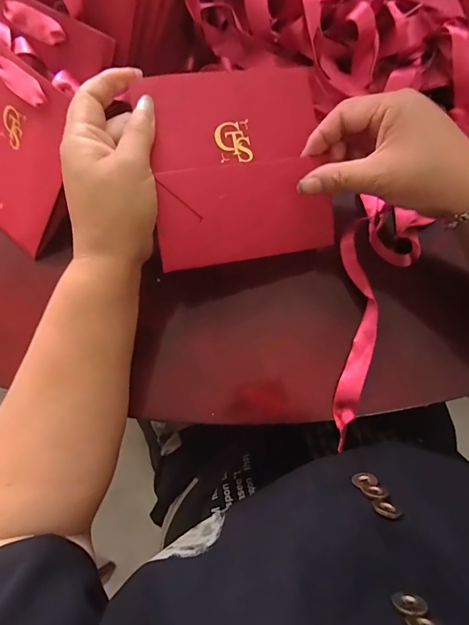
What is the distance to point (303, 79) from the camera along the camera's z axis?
297 mm

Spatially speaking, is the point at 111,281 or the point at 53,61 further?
the point at 53,61

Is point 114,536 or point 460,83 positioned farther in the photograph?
point 114,536

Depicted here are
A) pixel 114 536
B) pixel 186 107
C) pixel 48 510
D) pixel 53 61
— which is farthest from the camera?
pixel 114 536

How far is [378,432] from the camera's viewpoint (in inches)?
15.59

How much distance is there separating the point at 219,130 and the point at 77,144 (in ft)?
0.335

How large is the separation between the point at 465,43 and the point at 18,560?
0.511 metres

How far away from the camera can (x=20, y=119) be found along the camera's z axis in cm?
31.7

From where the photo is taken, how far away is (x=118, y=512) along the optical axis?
109.8cm

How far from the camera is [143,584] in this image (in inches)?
8.59

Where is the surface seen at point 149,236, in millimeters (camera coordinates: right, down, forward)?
(-60, -54, 269)

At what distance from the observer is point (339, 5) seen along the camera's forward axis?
0.349m

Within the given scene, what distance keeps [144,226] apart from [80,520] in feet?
0.662

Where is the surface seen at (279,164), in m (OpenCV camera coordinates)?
(0.034, -0.114, 0.292)

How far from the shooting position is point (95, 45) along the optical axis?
0.303 metres

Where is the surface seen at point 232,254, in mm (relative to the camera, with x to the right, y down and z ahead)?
(-1, -45, 293)

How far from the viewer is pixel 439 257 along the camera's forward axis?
1.091 feet

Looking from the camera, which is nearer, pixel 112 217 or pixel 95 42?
pixel 112 217

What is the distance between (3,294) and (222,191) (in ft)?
0.721

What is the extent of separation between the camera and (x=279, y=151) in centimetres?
29.1

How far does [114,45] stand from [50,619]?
38.5 centimetres

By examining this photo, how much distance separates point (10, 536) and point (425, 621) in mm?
222

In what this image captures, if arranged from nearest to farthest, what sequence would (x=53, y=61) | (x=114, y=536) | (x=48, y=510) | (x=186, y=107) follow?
1. (x=48, y=510)
2. (x=186, y=107)
3. (x=53, y=61)
4. (x=114, y=536)
